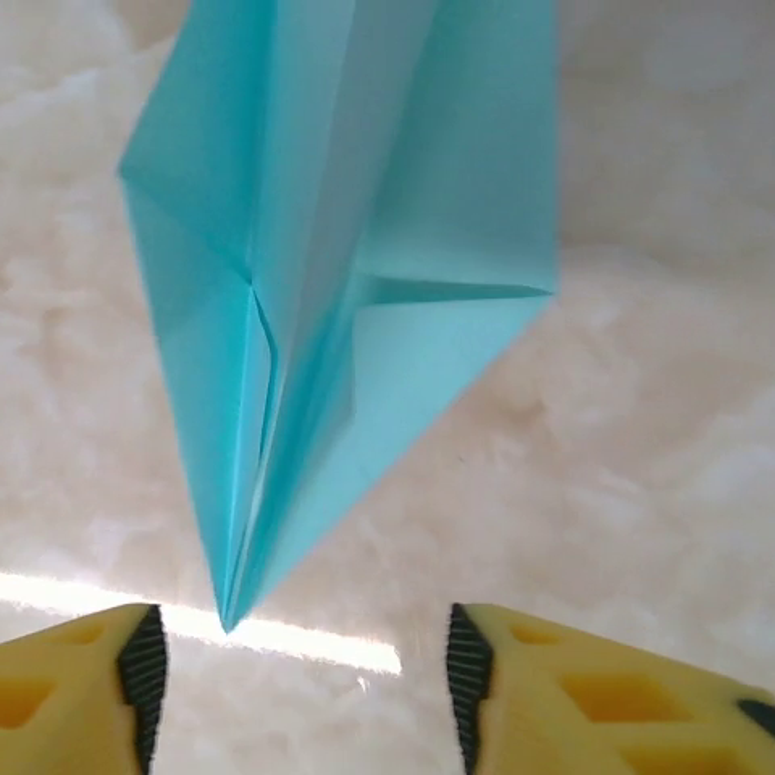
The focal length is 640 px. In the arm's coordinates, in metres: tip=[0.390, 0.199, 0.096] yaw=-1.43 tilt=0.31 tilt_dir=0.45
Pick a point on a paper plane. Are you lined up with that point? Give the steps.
Paper plane: pixel (336, 309)
Where the gripper would land: (335, 471)
Gap right in the picture ~ 0.000 m
Gap up in the picture ~ 0.045 m
Picture right, in the arm's axes = (cos(yaw), sin(yaw)) = (cos(-1.43), sin(-1.43)) = (0.140, -0.990)
Picture up, in the arm's axes = (-sin(yaw), cos(yaw)) = (0.990, 0.140)
Move = gap right * picture right + gap up * picture up = 0.000 * (0.140, -0.990) + 0.045 * (0.990, 0.140) = (0.045, 0.006) m
New position = tip + move = (0.390, 0.199) + (0.045, 0.006) = (0.435, 0.205) m
Length of the move = sqrt(0.045**2 + 0.006**2) = 0.045 m
Lined up (within 0.02 m)? 0.045 >= 0.02, so no
